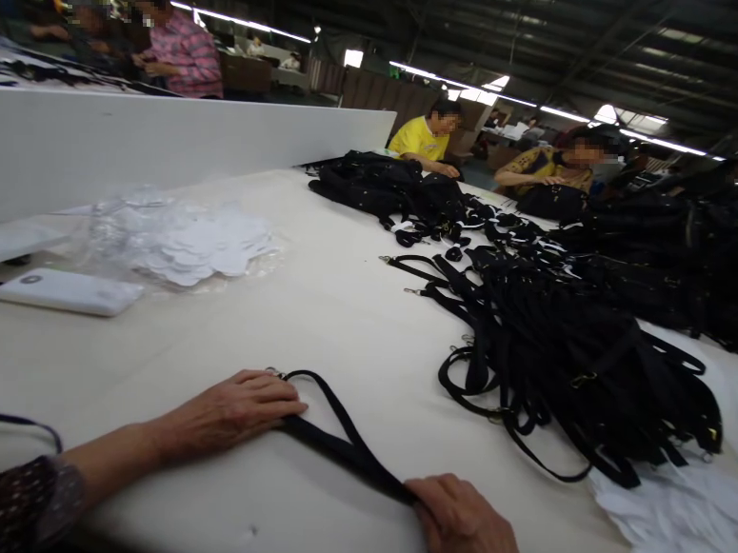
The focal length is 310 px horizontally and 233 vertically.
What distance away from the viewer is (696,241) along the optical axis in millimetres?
748

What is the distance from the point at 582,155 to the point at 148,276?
178.4 centimetres

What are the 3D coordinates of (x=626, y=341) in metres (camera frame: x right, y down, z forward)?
(0.439, 0.146, 0.493)

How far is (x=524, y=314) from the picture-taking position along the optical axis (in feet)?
1.994

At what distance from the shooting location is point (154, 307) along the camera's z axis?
532mm

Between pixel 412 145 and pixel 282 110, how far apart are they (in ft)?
3.559

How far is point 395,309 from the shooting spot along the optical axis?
0.637 metres

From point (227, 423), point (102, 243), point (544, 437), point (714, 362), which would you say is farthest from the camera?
point (714, 362)

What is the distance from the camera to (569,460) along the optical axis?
448mm

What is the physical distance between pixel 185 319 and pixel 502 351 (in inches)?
20.89

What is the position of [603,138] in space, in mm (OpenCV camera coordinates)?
(1056, -821, 1183)

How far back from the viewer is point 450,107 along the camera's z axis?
1549mm

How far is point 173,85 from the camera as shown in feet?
6.207

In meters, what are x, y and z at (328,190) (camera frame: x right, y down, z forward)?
(-0.131, -0.391, 1.016)

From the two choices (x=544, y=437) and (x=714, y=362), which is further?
(x=714, y=362)

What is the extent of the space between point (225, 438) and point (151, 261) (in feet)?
1.283

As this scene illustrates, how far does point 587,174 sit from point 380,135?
44.12 inches

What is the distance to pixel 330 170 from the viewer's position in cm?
102.7

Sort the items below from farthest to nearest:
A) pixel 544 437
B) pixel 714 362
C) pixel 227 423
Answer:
1. pixel 714 362
2. pixel 544 437
3. pixel 227 423

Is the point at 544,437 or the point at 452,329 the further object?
the point at 452,329

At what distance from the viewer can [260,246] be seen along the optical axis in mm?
698

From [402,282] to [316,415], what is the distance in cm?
38.8
